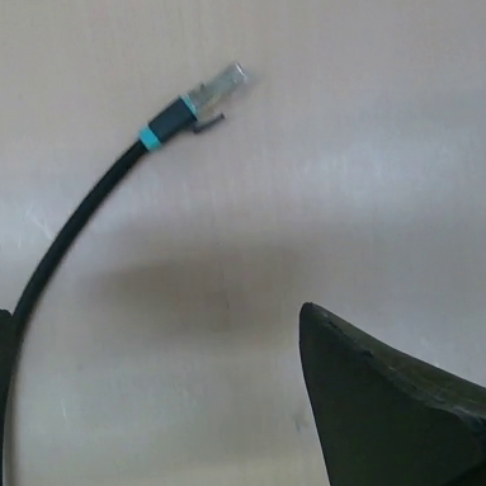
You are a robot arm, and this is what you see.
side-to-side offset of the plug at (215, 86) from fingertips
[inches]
0.8 inches right
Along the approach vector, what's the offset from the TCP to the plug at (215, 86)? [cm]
roughly 8.7 centimeters
